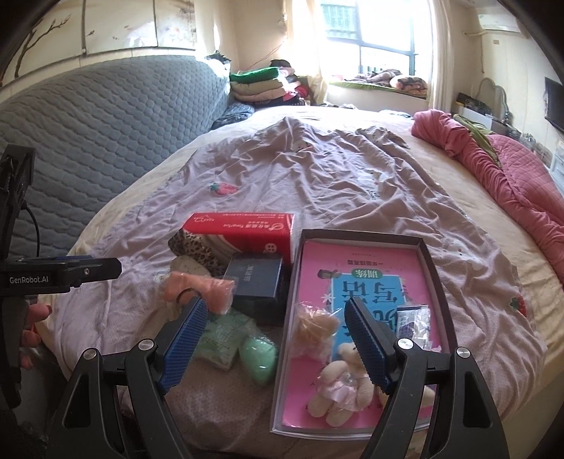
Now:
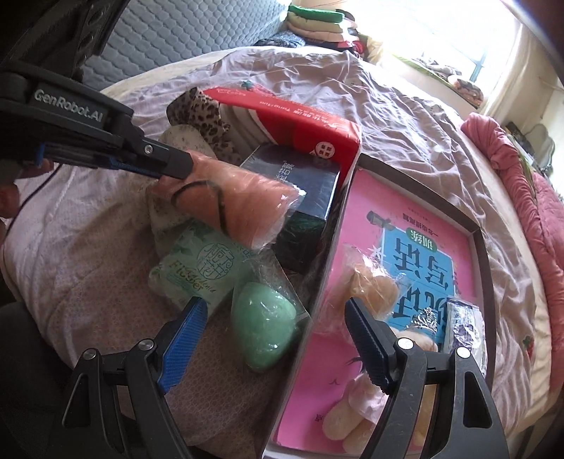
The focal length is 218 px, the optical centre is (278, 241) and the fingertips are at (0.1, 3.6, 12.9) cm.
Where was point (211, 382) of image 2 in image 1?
[240, 399]
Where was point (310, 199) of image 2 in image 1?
[265, 285]
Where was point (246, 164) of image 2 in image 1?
[228, 271]
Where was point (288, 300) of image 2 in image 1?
[268, 343]
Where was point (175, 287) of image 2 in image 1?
[207, 350]
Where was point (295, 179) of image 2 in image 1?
[257, 274]
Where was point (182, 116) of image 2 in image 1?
[180, 249]
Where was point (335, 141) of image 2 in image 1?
[275, 240]
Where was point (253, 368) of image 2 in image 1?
[260, 383]
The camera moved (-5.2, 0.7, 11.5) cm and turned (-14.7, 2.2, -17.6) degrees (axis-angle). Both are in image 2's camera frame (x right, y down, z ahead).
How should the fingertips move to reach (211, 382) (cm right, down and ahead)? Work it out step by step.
Match in image 1: (240, 399)
Lens distortion: too large to triangulate
Estimated depth: about 12.1 cm
Right of the camera: about -4.5 cm
Down from the camera: about 9.6 cm
Offset = (right, down, depth) - fingertips = (-4.5, 9.6, 12.1) - (0.1, 3.6, 12.9) = (-4.6, 6.0, -0.8) cm
Between the fingers? no
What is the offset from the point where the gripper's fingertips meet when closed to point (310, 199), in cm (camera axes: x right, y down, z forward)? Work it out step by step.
Match in image 1: (265, 285)
Lens distortion: small
Without the rotation = (265, 285) rotated by (14.7, -2.2, 17.6) degrees = (253, 222)
Disparity in x = 253 - 310 = -57 px
Pixels from centre = 253 - 278 = -25 px
Depth = (focal length * move right - pixels from centre * move ahead) / disparity = (218 * (-5.2) - (-25) * 11.5) / (-57) = (-1133.6 - (-287.5)) / (-57) = -846.1 / (-57) = 14.8 cm
Right of the camera = (x - centre x) * depth / focal length = (310 - 278) * 14.8 / 218 = 2.2 cm
Down from the camera = (y - centre y) * depth / focal length = (199 - 241) * 14.8 / 218 = -2.9 cm
Offset = (right, down, depth) - fingertips = (2.2, -2.9, 14.8) - (0.1, 3.6, 12.9) = (2.1, -6.5, 1.9) cm
Between the fingers? no
